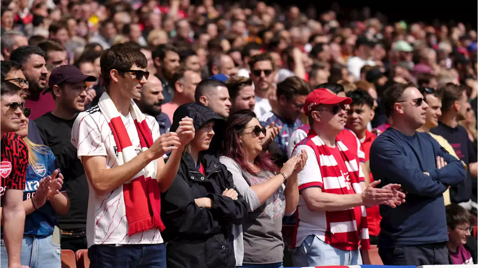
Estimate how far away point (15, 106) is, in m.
8.320
